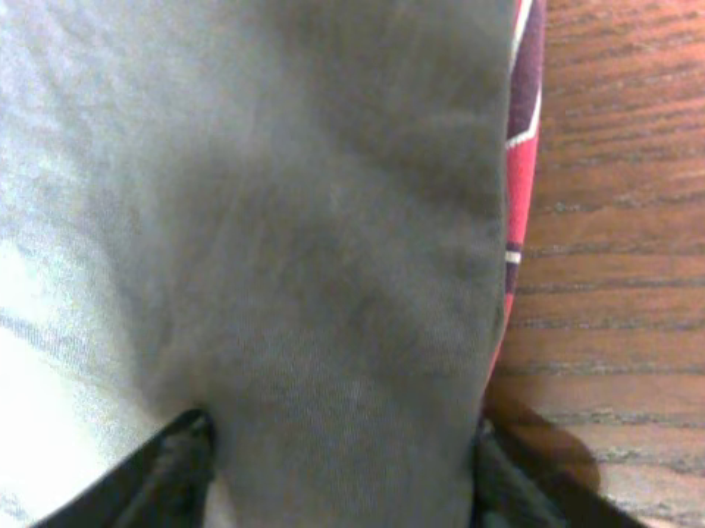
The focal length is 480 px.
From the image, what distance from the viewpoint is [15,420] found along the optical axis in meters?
0.106

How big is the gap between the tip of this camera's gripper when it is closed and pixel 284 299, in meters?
0.028

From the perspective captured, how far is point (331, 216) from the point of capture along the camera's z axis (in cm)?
9.8

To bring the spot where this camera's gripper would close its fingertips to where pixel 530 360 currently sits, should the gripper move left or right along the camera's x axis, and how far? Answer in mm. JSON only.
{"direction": "right", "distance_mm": 49}

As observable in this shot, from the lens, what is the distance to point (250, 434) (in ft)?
0.307

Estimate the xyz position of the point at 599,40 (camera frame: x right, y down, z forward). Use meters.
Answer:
(0.059, -0.053, 0.115)

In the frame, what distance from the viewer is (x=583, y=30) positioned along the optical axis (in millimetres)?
116

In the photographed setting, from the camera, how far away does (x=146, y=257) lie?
0.336 ft

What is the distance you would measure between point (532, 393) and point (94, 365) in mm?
103

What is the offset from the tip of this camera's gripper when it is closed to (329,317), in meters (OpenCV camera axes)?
(0.000, -0.023, 0.000)

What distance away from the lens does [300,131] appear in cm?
10.1

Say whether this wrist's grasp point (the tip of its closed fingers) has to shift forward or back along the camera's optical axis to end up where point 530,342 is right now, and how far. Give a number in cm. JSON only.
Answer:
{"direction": "forward", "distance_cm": 2.4}

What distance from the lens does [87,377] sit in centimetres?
10.1

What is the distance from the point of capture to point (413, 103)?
10.2 cm

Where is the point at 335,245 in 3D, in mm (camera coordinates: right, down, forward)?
(-4, -4, 97)

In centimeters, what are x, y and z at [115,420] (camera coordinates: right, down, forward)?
(-5.2, 3.4, 10.1)

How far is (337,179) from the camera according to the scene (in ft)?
0.326

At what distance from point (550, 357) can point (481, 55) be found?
7.3 centimetres

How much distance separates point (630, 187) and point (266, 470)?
104 millimetres

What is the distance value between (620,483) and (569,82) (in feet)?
0.319

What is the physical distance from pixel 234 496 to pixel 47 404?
48mm

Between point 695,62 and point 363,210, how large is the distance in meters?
0.085
